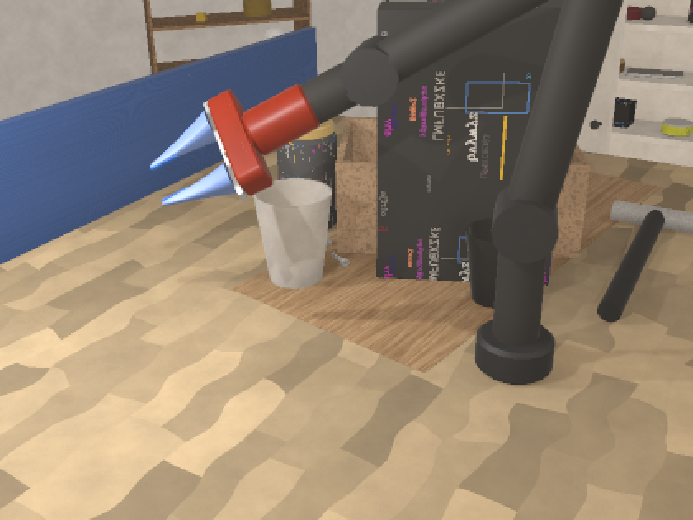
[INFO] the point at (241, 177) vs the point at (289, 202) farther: the point at (289, 202)
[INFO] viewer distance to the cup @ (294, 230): 889 millimetres
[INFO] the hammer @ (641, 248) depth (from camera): 960 millimetres
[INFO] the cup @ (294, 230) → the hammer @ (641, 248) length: 413 millimetres
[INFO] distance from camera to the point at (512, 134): 858 millimetres
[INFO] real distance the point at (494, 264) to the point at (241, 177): 291 millimetres
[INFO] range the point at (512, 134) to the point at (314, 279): 279 millimetres
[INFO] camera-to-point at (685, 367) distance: 784 millimetres
